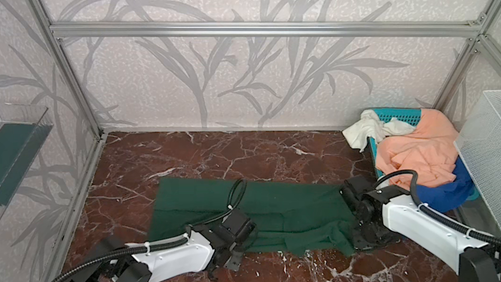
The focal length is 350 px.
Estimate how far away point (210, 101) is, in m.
1.198
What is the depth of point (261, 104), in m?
1.210
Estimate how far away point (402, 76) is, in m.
1.127
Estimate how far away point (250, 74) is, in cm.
112.0
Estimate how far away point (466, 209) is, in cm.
107.7
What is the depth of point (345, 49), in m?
1.053
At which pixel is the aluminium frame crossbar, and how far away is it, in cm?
(445, 29), 97.1 cm
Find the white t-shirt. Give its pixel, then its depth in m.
(369, 129), 1.094 m
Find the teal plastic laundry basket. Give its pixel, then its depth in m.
(413, 115), 1.167 m
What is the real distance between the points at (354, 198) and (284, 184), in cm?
38.6
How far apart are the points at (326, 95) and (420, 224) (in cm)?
69.9
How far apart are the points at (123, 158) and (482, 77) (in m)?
1.136
